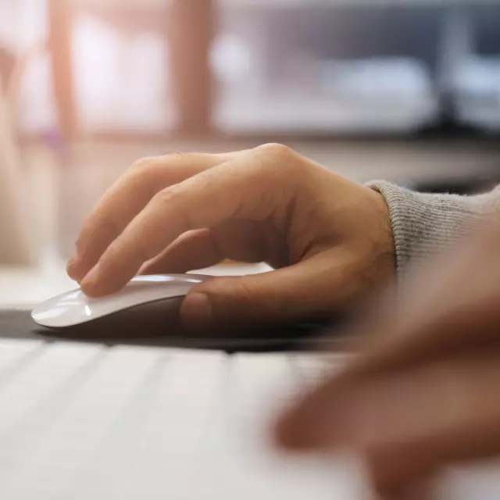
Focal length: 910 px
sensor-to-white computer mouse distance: 44.1 cm
